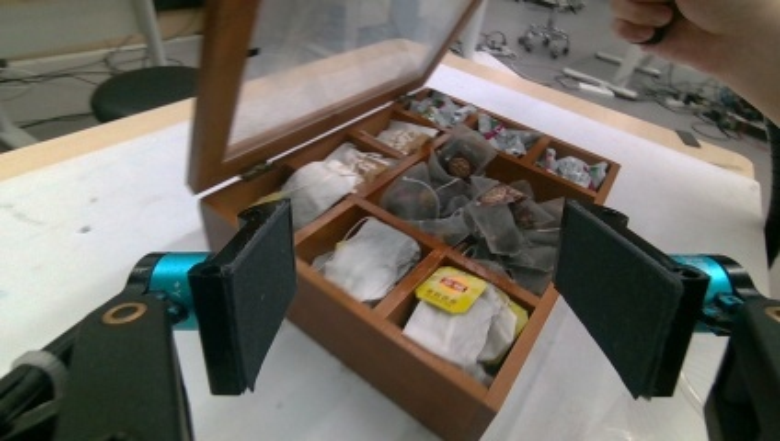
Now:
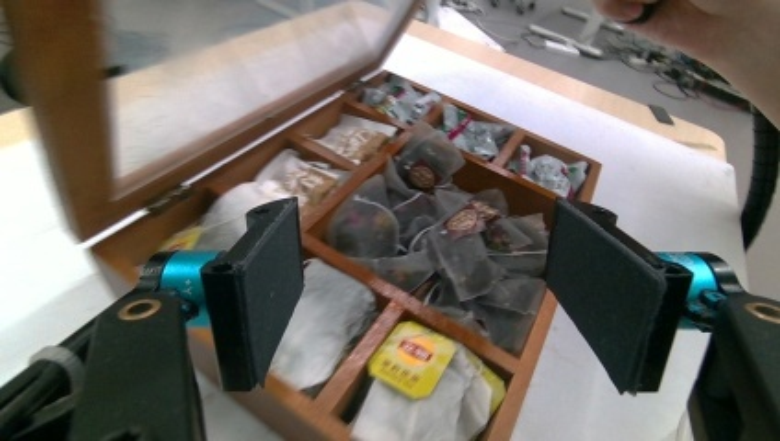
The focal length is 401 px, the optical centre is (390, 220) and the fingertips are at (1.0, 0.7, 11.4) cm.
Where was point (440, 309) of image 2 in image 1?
[475, 260]
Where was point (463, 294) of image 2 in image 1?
[494, 248]
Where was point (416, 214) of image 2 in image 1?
[454, 195]
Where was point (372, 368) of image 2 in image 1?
[419, 293]
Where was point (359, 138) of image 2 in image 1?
[406, 137]
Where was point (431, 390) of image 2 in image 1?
[466, 309]
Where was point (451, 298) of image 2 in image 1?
[484, 253]
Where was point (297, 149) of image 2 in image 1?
[355, 143]
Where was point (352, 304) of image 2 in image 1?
[402, 249]
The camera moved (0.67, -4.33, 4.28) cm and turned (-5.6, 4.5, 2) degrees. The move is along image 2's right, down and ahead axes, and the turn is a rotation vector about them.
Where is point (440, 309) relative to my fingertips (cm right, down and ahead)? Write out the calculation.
Match in image 1: (475, 260)
Lens distortion: small
Without the rotation = (475, 260) rotated by (5.6, -4.5, -2) degrees = (443, 218)
Disparity in y = 218 - 309 = -91 px
Pixels from centre = 218 - 220 = -2 px
Depth = (focal length · move down - pixels from centre · move ahead) / disparity = (401 · (-4.33) - (-2) · 4.28) / (-91) = (-1736.33 - (-8.56)) / (-91) = -1727.77 / (-91) = 19.0 cm
Right of the camera = (x - centre x) · depth / focal length = (440 - 390) · 19.0 / 401 = 2.4 cm
Down from the camera = (y - centre y) · depth / focal length = (309 - 220) · 19.0 / 401 = 4.2 cm
Offset = (right, down, depth) - fingertips = (2.4, 4.2, 19.0) - (1.0, 0.7, 11.4) = (1.4, 3.5, 7.6) cm
Would the fingertips close on that exact spot? no
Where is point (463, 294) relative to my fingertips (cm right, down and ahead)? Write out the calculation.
Match in image 1: (494, 248)
Lens distortion: small
Without the rotation = (494, 248) rotated by (5.6, -4.5, -2) degrees = (461, 206)
Disparity in y = 206 - 294 = -88 px
Pixels from centre = 206 - 220 = -14 px
Depth = (focal length · move down - pixels from centre · move ahead) / disparity = (401 · (-4.33) - (-14) · 4.28) / (-88) = (-1736.33 - (-59.92)) / (-88) = -1676.41 / (-88) = 19.1 cm
Right of the camera = (x - centre x) · depth / focal length = (463 - 390) · 19.1 / 401 = 3.5 cm
Down from the camera = (y - centre y) · depth / focal length = (294 - 220) · 19.1 / 401 = 3.5 cm
Offset = (right, down, depth) - fingertips = (3.5, 3.5, 19.1) - (1.0, 0.7, 11.4) = (2.5, 2.8, 7.7) cm
Would the fingertips close on that exact spot? no
